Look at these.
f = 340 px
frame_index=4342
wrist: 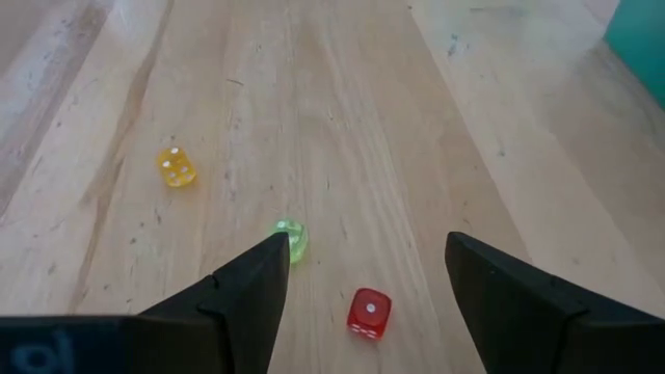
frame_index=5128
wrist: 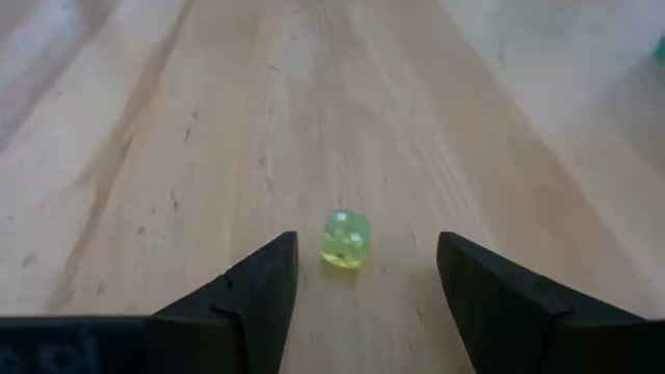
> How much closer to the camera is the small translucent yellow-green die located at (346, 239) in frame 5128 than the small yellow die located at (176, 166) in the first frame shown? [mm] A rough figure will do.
51
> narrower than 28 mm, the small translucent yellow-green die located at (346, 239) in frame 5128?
Yes
